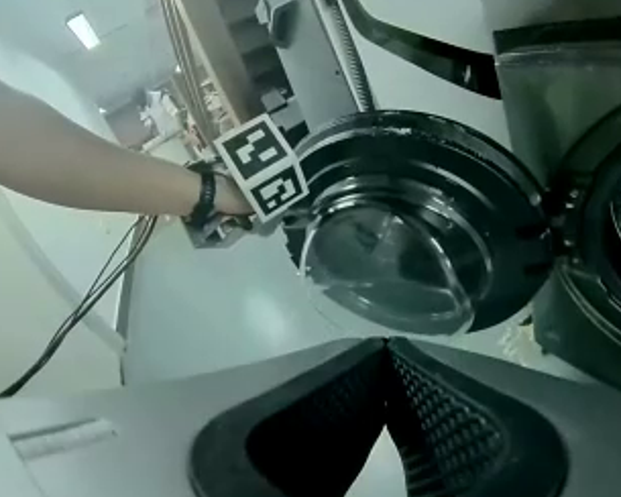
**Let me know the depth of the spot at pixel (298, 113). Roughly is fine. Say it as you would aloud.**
one thousand seven hundred sixty-nine millimetres

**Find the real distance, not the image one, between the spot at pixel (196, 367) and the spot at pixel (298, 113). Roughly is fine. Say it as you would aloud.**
one thousand four hundred forty millimetres

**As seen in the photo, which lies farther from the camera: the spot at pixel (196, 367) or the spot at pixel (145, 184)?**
the spot at pixel (196, 367)

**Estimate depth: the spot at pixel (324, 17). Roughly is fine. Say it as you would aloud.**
five hundred eighty-nine millimetres

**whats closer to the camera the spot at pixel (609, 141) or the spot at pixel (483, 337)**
the spot at pixel (609, 141)

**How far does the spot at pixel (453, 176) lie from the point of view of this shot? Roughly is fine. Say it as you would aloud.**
three hundred forty-one millimetres

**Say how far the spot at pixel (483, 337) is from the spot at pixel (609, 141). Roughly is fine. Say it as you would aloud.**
six hundred eighty-seven millimetres

